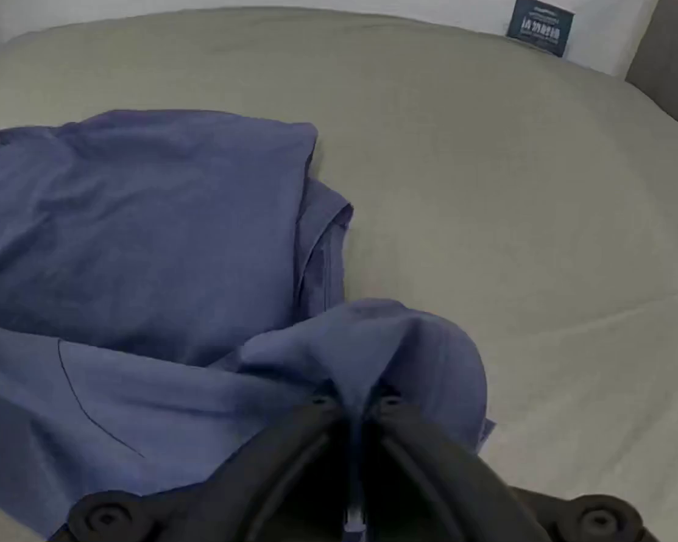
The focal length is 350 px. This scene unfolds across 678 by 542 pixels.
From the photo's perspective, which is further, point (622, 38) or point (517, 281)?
point (622, 38)

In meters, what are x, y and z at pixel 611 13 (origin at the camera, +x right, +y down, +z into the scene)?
(0.737, -0.675, 0.549)

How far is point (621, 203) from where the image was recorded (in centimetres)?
29.3

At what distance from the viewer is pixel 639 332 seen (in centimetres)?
20.8

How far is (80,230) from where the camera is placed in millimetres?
204

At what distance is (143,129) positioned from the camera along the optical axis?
24.6 centimetres

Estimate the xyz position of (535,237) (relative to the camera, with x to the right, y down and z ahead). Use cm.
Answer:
(16.5, -2.5, 25.9)

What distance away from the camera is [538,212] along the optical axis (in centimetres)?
27.8

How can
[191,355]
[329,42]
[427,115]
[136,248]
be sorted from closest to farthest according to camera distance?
1. [191,355]
2. [136,248]
3. [427,115]
4. [329,42]

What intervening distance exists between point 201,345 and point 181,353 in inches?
0.49

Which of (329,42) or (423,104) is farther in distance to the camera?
(329,42)

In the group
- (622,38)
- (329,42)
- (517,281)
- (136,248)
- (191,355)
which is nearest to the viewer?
(191,355)

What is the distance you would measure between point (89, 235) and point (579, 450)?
0.352 meters

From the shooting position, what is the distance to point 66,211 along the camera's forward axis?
8.28 inches

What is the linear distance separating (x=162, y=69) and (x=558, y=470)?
0.627 m

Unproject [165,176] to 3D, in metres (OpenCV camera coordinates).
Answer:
(-0.129, -0.066, 0.229)

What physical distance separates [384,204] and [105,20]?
1.073 meters

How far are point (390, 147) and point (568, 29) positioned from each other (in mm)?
822

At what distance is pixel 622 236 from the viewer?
0.265m

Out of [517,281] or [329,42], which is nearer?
[517,281]

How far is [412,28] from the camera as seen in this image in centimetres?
60.6

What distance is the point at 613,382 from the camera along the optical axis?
0.188m

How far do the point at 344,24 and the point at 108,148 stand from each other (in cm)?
56.3
